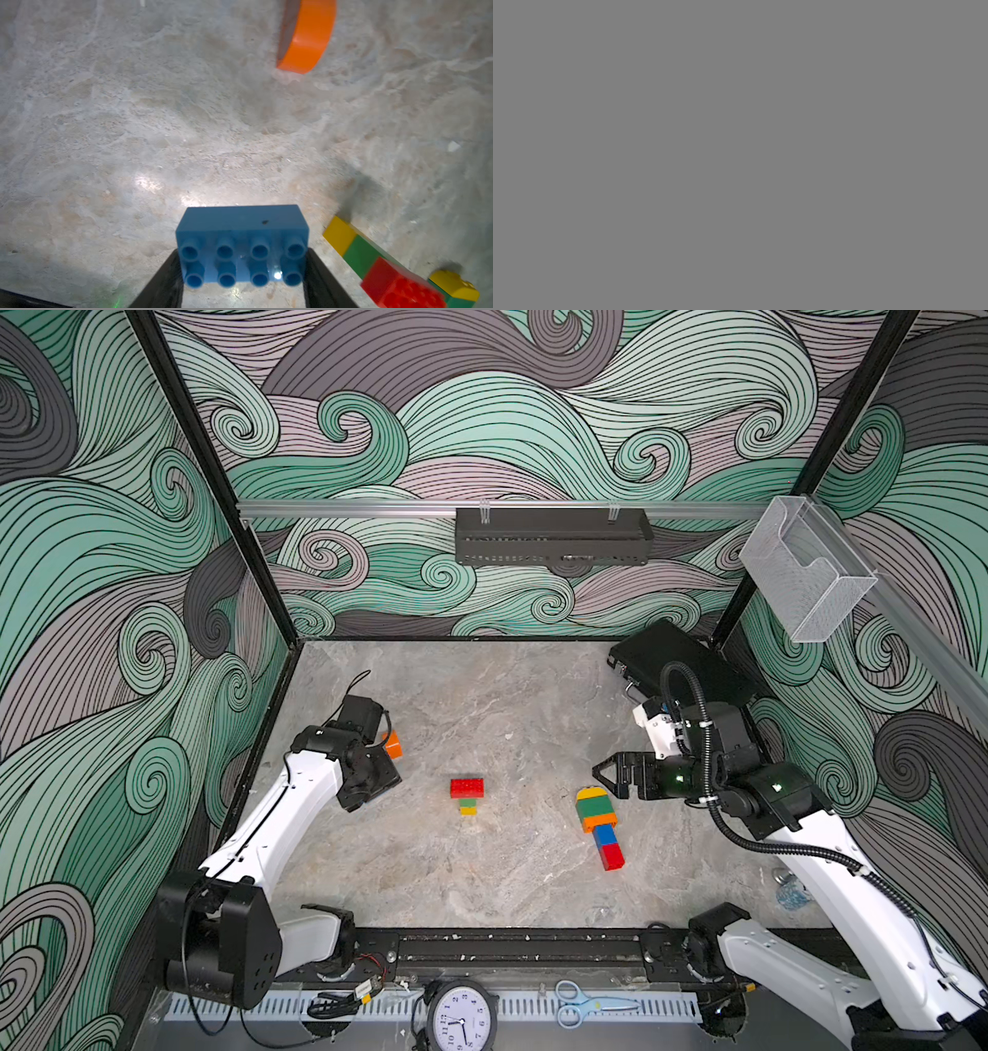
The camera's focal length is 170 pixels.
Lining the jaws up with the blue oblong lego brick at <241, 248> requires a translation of 0.001 metres left and 0.015 metres up.
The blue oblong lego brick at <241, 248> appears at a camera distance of 0.082 metres.
